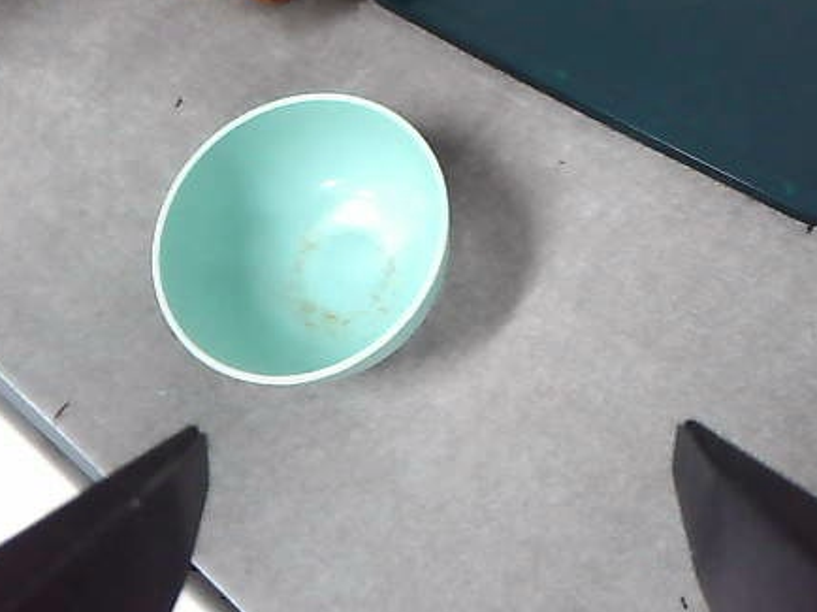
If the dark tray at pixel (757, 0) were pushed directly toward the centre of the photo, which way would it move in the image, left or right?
Left
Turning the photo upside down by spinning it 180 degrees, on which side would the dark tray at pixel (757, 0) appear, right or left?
Left
